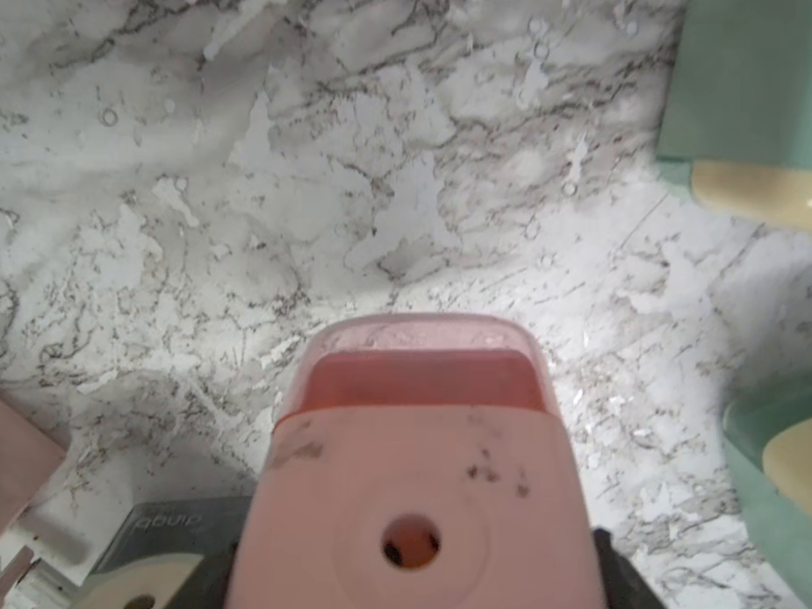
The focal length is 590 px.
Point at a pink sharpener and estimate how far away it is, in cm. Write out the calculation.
Location: (448, 555)
Edge pixels: (241, 540), (592, 540)
Apparent span = 592 - 241 = 351 px
Physical span: about 5.0 cm
Depth = focal length * physical span / apparent span = 590 * 5.0 / 351 = 8.4 cm
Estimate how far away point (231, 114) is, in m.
0.198
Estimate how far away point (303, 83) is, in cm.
19.8
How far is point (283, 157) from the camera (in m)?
0.203
